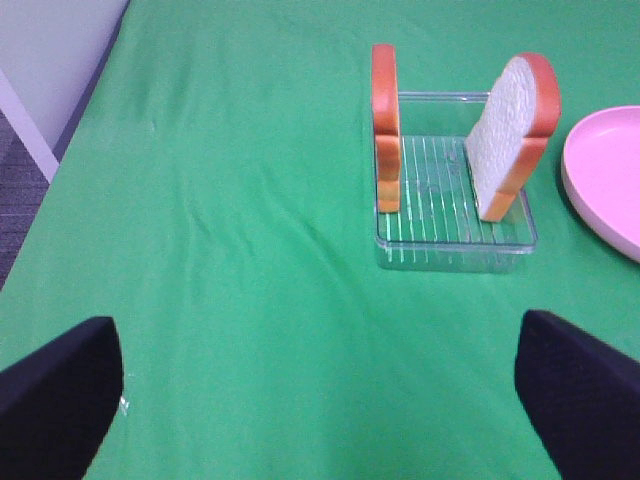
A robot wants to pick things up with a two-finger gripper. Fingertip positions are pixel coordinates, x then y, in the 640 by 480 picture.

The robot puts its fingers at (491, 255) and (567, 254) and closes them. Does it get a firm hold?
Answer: No

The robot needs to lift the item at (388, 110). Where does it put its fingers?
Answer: [[352, 135], [417, 137]]

